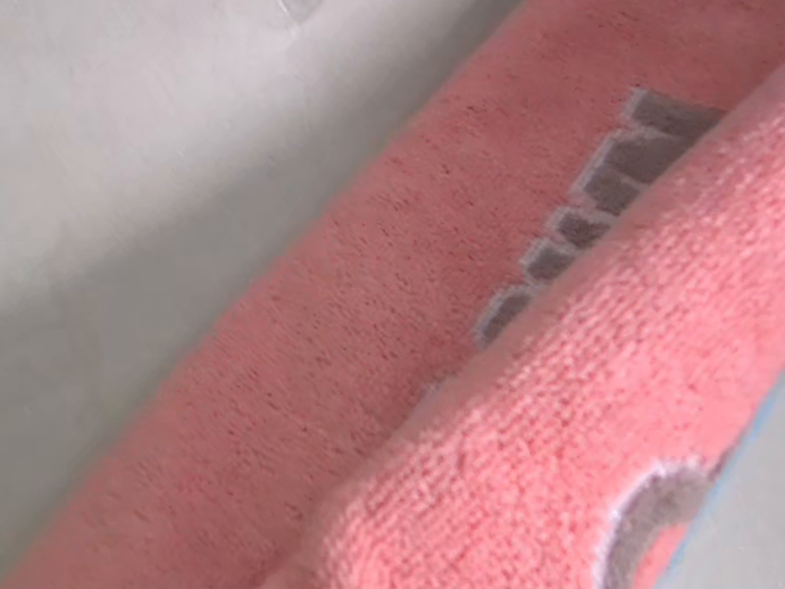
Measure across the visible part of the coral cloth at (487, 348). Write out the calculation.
Real size: about 10.4 cm
Edges: (313, 226), (699, 496)
Apparent size = sqrt((699 - 313)^2 + (496 - 226)^2) = 471 px
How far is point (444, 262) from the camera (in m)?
0.19
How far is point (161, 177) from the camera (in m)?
0.20
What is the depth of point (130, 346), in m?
0.19
